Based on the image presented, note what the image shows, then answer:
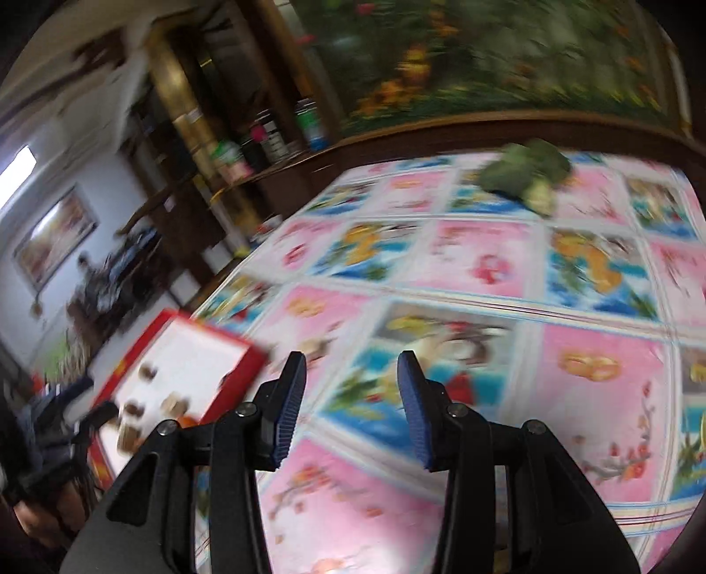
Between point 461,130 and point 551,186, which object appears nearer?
point 551,186

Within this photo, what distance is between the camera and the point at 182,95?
1.381 metres

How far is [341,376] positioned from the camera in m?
0.217

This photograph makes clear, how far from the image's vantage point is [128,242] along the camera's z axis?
122.41 inches

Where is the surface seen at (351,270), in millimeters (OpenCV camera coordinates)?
(1, -25, 326)

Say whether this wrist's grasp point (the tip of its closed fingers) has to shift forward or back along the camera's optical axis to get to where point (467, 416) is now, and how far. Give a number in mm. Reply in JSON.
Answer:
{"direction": "back", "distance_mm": 57}

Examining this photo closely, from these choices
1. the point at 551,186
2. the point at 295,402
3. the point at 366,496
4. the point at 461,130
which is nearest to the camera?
the point at 295,402

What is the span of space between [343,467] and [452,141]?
120.4 centimetres

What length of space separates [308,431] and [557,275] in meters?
0.254

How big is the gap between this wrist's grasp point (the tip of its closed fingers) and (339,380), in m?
0.095

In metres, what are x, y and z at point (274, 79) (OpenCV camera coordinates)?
(-0.434, -1.213, 1.166)

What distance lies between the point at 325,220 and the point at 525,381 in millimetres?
399

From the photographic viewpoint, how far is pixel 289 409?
0.270 feet

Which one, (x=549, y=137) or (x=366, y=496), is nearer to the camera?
(x=366, y=496)

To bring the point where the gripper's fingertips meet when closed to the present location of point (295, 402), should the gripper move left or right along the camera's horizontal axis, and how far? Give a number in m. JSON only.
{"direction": "left", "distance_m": 0.021}

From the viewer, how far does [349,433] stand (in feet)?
0.577

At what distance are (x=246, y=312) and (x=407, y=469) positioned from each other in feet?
0.928

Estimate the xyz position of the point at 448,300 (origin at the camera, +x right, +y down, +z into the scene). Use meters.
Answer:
(0.088, 0.009, 0.232)

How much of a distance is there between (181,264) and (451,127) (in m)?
1.327

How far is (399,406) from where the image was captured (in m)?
0.179

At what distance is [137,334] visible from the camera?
2513mm

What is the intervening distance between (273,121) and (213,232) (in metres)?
2.000

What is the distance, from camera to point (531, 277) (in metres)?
0.208

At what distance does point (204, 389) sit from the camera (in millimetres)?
255

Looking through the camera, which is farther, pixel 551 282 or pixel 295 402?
pixel 551 282

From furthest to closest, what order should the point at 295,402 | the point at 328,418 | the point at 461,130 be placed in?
the point at 461,130 > the point at 328,418 > the point at 295,402

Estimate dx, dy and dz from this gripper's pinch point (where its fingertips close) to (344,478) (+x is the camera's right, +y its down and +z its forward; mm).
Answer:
(-5, 89, 21)
